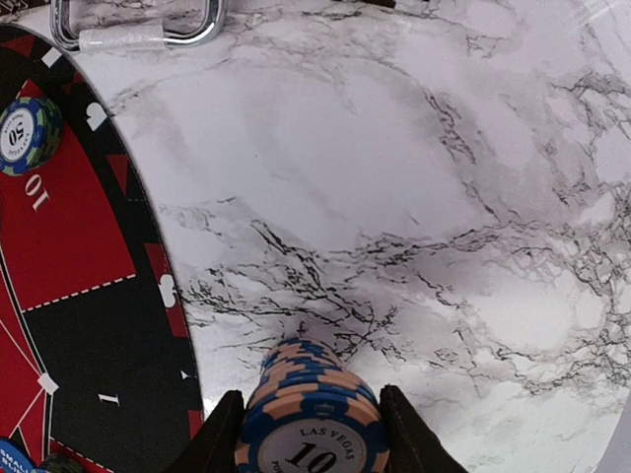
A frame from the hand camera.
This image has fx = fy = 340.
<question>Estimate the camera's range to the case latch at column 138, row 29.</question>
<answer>approximately 12.8 centimetres</answer>
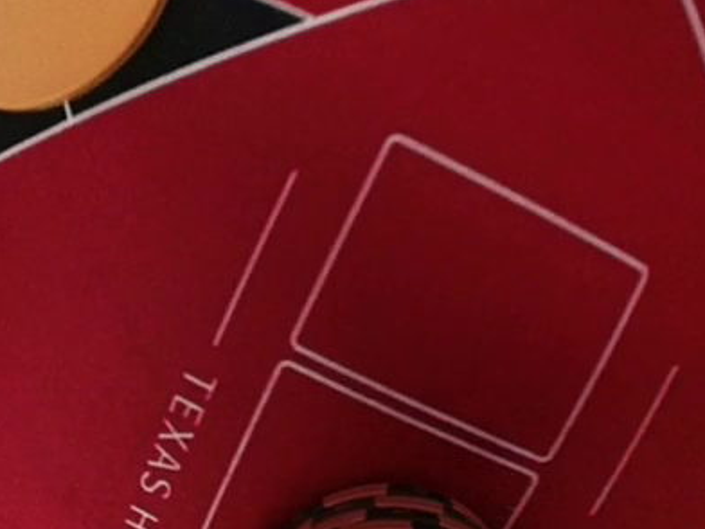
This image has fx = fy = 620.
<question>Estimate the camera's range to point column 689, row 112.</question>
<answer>approximately 8.7 centimetres</answer>
